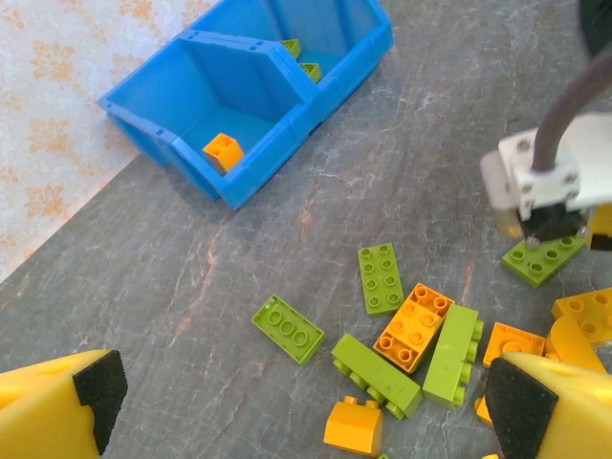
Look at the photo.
How much distance separates the camera from the surface at 96,225? -> 52.2 cm
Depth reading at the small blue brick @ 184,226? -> small blue brick not visible
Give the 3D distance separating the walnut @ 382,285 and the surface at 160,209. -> no walnut visible
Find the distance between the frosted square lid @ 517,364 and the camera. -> not in this picture
Find a small orange brick. Give the pixel, then the depth in cm. -> 355,426, 24.4 cm
